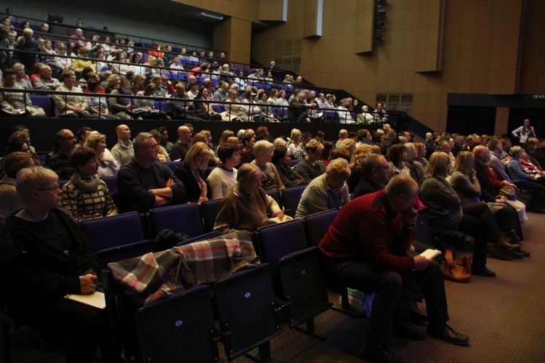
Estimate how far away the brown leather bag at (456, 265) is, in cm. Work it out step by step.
Edge pixels: (451, 249), (451, 280)
Real span ≈ 28.6 cm
Span in pixels = 280 − 249 = 31 px
Focal length ≈ 440 px
Distance from the camera = focal length × real span / span in pixels = 440 × 28.6 / 31 = 405.9 cm
